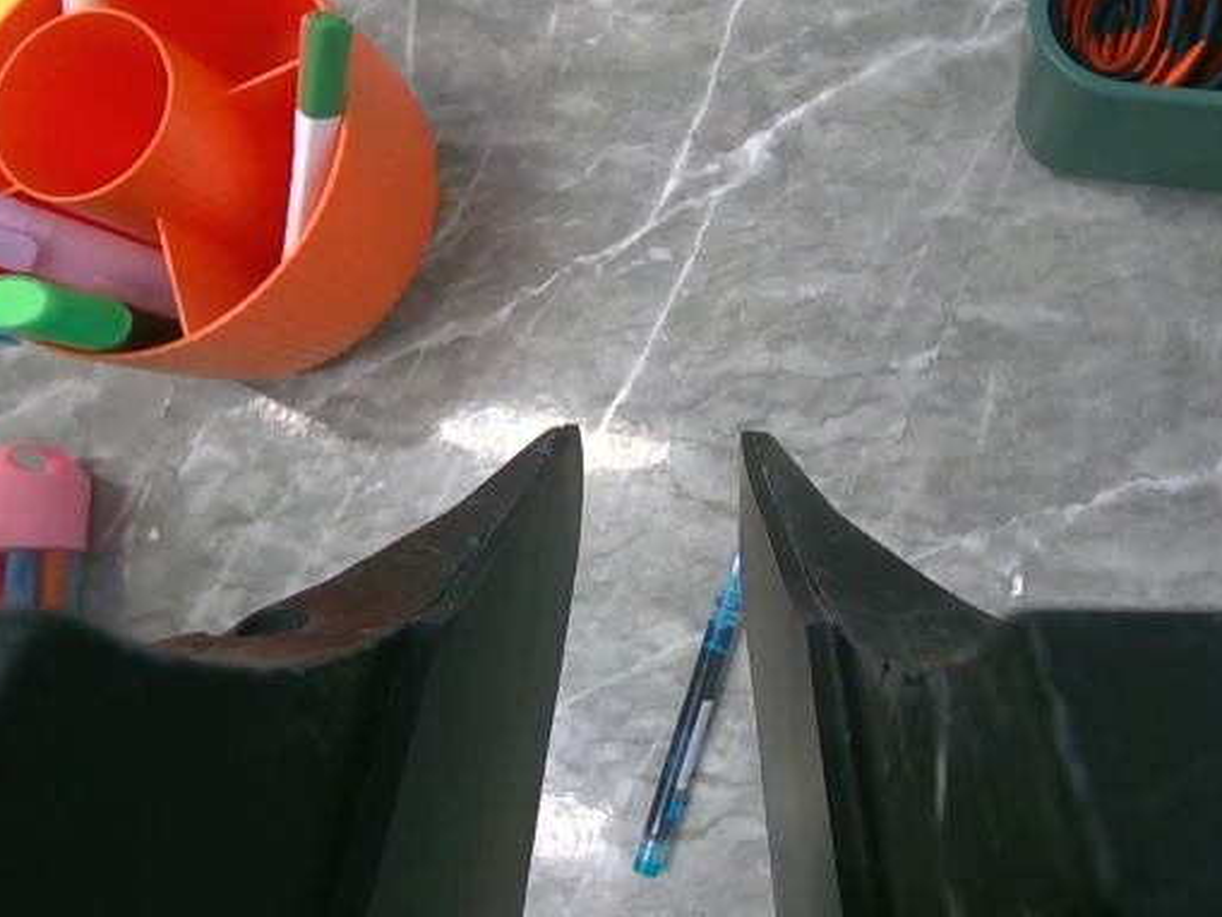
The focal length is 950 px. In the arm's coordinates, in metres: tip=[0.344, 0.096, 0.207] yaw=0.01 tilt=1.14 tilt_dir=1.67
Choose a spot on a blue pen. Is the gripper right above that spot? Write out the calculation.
Blue pen: at (673, 795)
Where the gripper would land: (776, 529)
Offset right in the image ~ -0.036 m
Offset up in the image ~ -0.088 m
Image right, in the arm's axes = (cos(yaw), sin(yaw)) = (cos(0.01), sin(0.01)) = (1.000, 0.010)
Image up, in the arm's axes = (-sin(yaw), cos(yaw)) = (-0.010, 1.000)
Move = offset right * image right + offset up * image up = -0.036 * (1.000, 0.010) + (-0.088) * (-0.010, 1.000) = (-0.035, -0.088) m
Goal = tip + move = (0.344, 0.096) + (-0.035, -0.088) = (0.309, 0.008) m
Length of the move = sqrt((-0.035)**2 + (-0.088)**2) = 0.095 m
Lined up (within 0.02 m)? 0.095 >= 0.02, so no
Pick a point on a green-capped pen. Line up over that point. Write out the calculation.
Green-capped pen: at (27, 306)
Where the gripper would land: (776, 529)
Offset right in the image ~ -0.190 m
Offset up in the image ~ 0.052 m
Image right, in the arm's axes = (cos(yaw), sin(yaw)) = (cos(0.01), sin(0.01)) = (1.000, 0.010)
Image up, in the arm's axes = (-sin(yaw), cos(yaw)) = (-0.010, 1.000)
Move = offset right * image right + offset up * image up = -0.190 * (1.000, 0.010) + 0.052 * (-0.010, 1.000) = (-0.191, 0.050) m
Goal = tip + move = (0.344, 0.096) + (-0.191, 0.050) = (0.153, 0.146) m
Length of the move = sqrt((-0.191)**2 + 0.050**2) = 0.197 m
Already lined up (within 0.02 m)? 0.197 >= 0.02, so no
